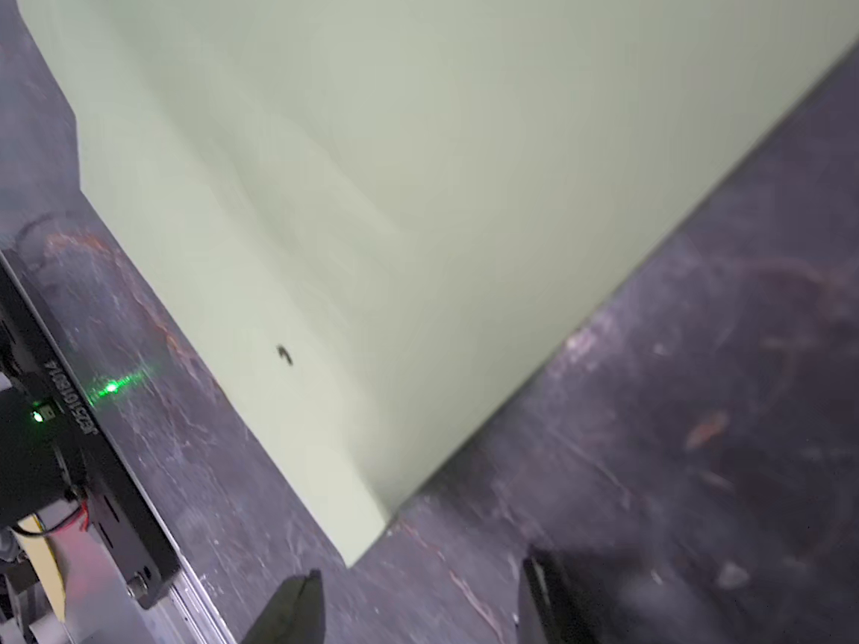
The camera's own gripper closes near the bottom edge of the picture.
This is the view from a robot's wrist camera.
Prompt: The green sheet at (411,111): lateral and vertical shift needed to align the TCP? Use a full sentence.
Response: For a straight-on approach to the green sheet at (411,111), shift the end effector 0.001 metres left and 0.082 metres up.

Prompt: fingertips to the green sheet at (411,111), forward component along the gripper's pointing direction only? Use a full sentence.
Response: Along the gripper's pointing direction, the green sheet at (411,111) lies ahead of the fingertips by 0.020 metres.

